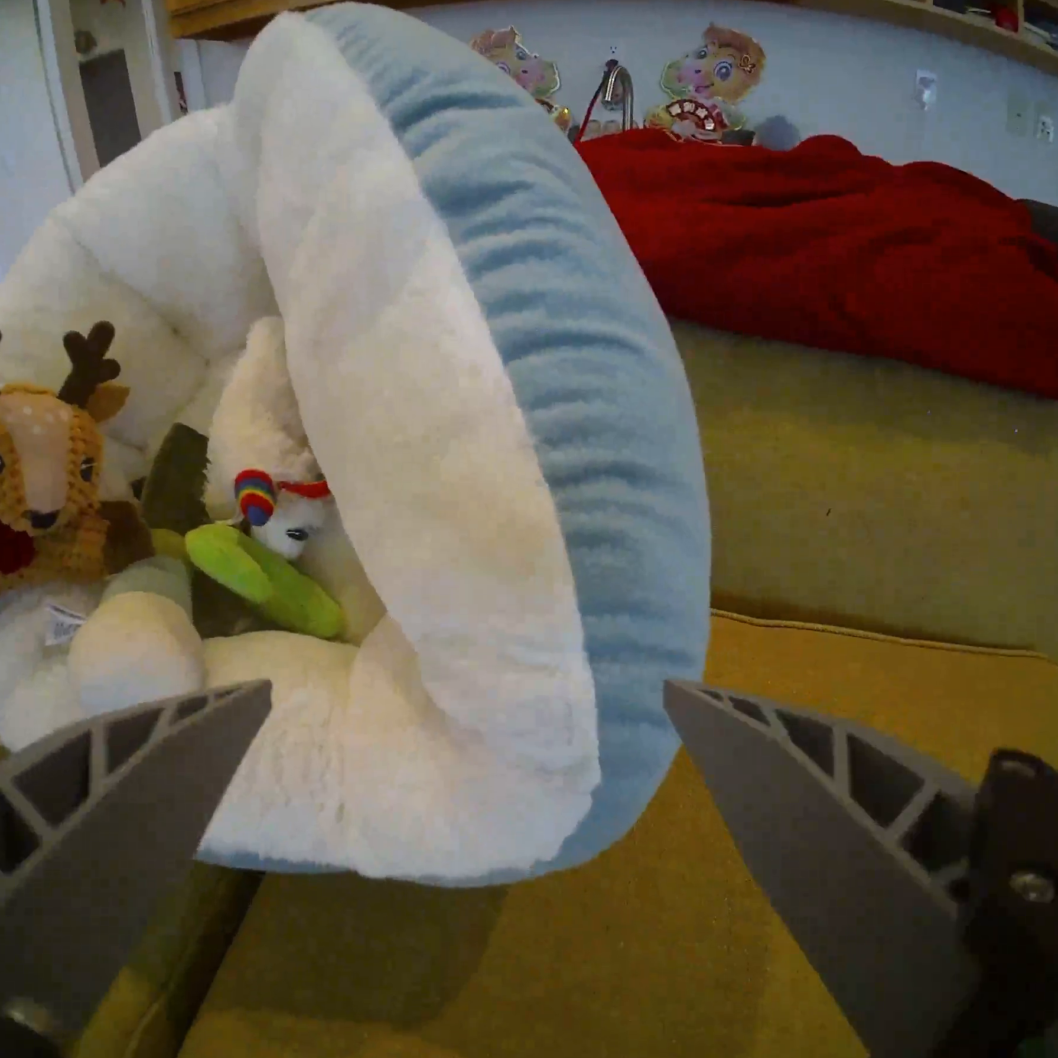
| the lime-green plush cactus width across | 3 cm |
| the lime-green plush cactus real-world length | 11 cm |
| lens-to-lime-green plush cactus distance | 33 cm |
